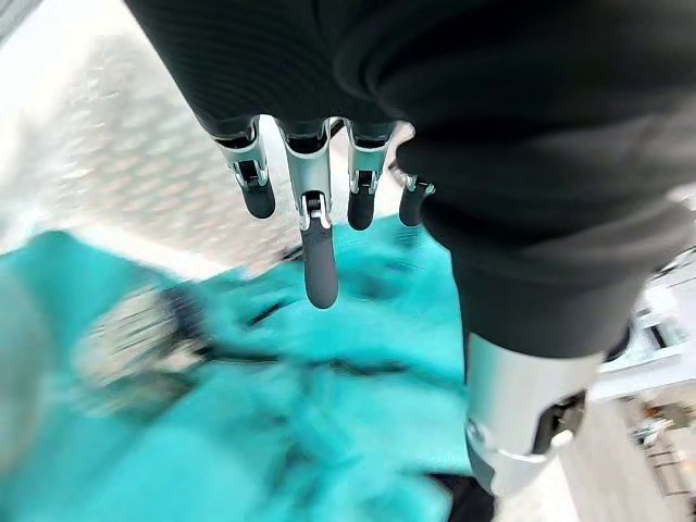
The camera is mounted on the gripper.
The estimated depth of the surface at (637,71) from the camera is 38 mm.
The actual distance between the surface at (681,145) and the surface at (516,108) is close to 23 mm.
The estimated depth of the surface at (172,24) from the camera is 60 mm.
